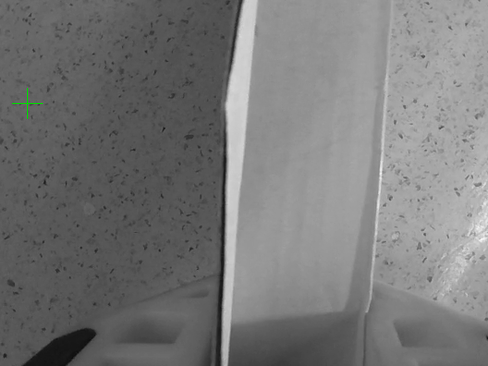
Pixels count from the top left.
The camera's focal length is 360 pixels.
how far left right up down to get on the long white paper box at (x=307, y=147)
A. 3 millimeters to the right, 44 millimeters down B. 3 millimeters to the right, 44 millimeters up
B
